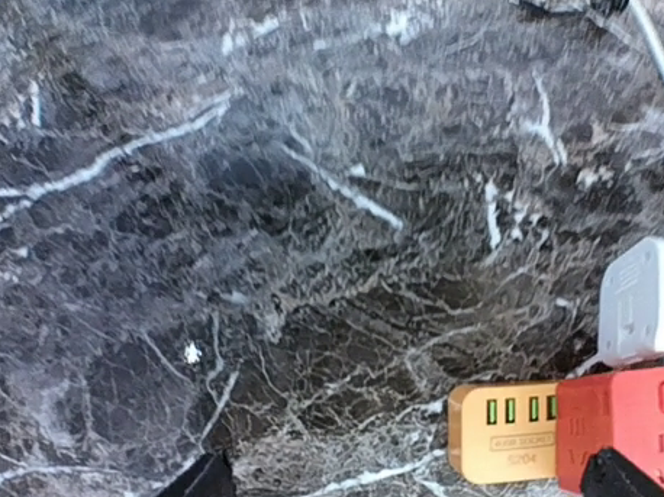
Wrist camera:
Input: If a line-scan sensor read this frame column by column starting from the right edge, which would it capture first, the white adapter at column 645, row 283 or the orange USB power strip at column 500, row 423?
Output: the white adapter
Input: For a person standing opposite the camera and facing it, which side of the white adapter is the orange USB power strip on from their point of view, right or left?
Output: right
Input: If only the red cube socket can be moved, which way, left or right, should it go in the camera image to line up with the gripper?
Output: left
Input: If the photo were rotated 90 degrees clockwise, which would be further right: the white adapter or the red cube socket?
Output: the white adapter
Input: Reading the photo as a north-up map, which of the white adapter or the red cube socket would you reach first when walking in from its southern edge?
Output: the red cube socket
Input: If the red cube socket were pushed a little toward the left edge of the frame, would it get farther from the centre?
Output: no
